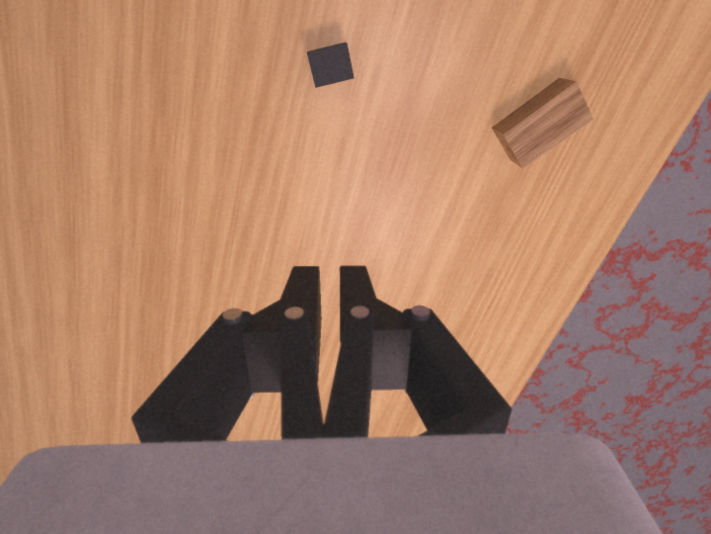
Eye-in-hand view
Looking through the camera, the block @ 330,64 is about 34.3 centimeters away.
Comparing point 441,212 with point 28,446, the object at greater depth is point 28,446.
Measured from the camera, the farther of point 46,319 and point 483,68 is point 46,319.
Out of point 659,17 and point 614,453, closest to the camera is point 659,17.
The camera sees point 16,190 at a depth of 39.7 centimeters.
